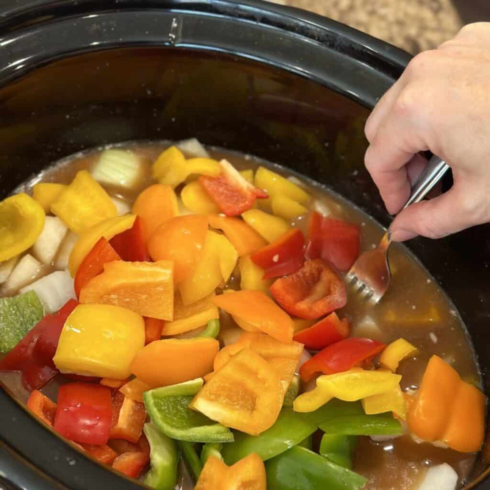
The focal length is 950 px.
Give me the direct distance from the orange bell pepper piece at 448,408 to the green bell pepper piece at 270,438. Write numbers in words. Eleven centimetres
Give me the direct distance from the metal fork at 376,259 to the red bell pepper piece at 340,356. Write numbers in words. Nine centimetres
Give me the direct distance from the yellow bell pepper piece at 346,387 to point 282,209. Write numbers in words. Sixteen centimetres
Give me the direct distance from point 216,174 to point 364,199. Write numbers in words. Ten centimetres
